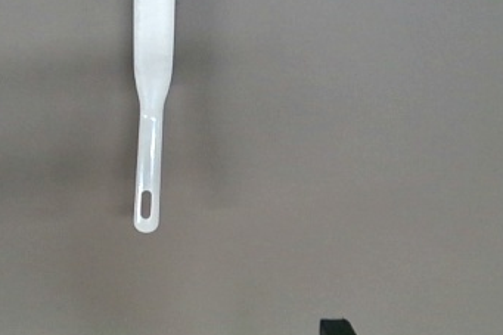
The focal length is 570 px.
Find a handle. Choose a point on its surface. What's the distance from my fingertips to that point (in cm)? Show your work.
Where the fingertips would meet: at (152, 331), depth: about 16.4 cm
Handle: at (151, 121), depth: about 58.5 cm
Ahead = object depth - fingertip depth = 58.5 - 16.4 = 42.1 cm
Right of the fingertips: about -2.8 cm
Down from the fingertips: about -6.1 cm
Total distance = sqrt(ahead^2 + right^2 + down^2) = sqrt(42.1^2 + (-2.8)^2 + (-6.1)^2) = 42.6 cm
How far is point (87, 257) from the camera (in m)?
0.68
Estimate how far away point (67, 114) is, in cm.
62.4
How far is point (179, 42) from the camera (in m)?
0.59
